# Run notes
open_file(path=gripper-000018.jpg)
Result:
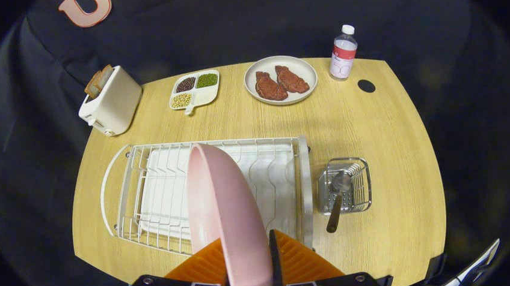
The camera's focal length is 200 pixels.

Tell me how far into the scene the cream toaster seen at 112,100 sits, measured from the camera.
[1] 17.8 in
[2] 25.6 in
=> 1
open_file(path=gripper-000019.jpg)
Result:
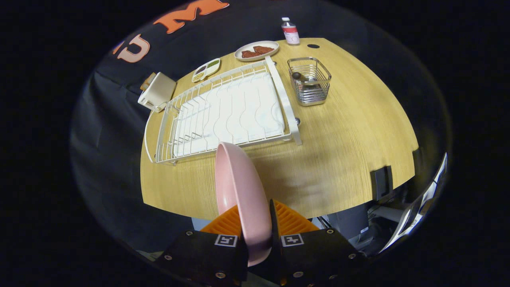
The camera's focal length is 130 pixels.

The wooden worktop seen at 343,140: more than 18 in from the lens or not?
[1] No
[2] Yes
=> 1
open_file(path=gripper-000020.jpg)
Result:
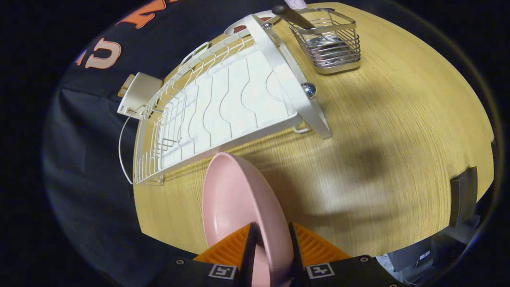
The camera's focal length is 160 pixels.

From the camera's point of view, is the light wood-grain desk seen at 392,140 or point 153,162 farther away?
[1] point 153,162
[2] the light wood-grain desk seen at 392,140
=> 1
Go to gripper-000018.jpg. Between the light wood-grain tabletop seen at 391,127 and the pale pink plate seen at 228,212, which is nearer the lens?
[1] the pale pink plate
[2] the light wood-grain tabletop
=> 1
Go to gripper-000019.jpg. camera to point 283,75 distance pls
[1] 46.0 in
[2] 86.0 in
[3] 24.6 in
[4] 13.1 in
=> 4
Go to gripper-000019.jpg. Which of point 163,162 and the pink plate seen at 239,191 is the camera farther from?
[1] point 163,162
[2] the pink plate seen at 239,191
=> 1
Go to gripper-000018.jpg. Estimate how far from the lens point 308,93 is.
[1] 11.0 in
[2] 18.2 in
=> 2
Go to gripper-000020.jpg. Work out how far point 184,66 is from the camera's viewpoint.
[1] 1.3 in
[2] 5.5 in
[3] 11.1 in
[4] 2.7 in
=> 3
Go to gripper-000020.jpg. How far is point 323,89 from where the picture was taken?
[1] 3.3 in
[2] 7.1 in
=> 2
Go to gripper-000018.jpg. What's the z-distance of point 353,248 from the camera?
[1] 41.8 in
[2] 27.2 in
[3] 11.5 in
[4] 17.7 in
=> 3
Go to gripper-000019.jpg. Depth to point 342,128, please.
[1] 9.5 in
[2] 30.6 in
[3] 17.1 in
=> 1
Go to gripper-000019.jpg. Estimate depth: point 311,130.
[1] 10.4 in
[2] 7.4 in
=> 1
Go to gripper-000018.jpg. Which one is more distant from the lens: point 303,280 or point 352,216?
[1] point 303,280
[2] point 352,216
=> 2
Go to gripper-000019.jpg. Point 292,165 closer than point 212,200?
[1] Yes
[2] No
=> 1
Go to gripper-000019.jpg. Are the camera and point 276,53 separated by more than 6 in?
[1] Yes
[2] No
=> 1
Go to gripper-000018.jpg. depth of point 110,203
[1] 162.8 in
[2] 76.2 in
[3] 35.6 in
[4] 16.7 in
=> 4
